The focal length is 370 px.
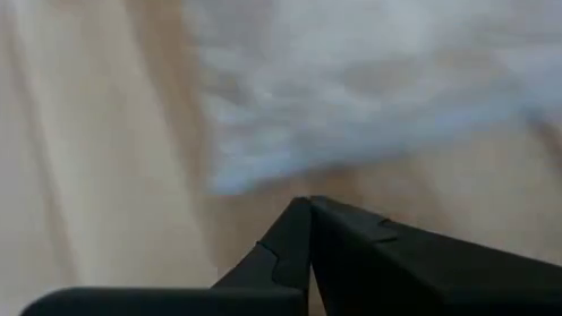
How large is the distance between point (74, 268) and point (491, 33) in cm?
15.4

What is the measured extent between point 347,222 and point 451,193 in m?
0.038

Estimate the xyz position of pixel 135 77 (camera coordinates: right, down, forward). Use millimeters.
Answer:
(-53, -29, 130)

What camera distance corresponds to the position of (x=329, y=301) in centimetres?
7.8

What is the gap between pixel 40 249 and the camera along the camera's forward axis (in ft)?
0.434

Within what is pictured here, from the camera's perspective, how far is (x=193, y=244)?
0.390 feet

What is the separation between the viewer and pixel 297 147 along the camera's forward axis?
0.114 metres

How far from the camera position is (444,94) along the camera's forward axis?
0.106m

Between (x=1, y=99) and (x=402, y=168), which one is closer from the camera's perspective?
(x=402, y=168)

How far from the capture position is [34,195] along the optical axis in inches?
5.32

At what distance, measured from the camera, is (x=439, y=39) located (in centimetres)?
10.8

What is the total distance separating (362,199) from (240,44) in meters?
0.064

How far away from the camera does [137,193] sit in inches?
4.93

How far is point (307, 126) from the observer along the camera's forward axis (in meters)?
0.114

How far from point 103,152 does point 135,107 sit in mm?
20

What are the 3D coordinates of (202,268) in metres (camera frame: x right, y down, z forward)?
(-0.025, 0.035, 0.117)

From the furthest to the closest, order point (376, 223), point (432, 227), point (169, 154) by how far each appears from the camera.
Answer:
point (169, 154) > point (432, 227) > point (376, 223)

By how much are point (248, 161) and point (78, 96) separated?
72mm

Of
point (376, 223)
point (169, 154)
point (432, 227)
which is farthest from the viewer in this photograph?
point (169, 154)

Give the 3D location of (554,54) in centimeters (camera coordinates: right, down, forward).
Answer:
(7.5, -2.8, 10.0)

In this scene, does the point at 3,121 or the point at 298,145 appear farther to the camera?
the point at 3,121

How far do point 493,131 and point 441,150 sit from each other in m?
0.014

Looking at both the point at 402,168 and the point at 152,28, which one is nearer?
the point at 402,168
